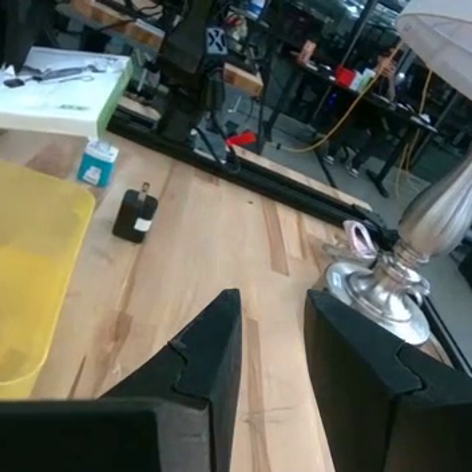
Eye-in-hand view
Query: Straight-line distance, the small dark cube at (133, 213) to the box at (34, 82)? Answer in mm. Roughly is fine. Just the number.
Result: 142
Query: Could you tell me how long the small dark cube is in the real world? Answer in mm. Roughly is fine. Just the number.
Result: 57
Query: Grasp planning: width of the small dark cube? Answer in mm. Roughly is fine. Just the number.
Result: 30
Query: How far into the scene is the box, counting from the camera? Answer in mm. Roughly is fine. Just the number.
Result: 296
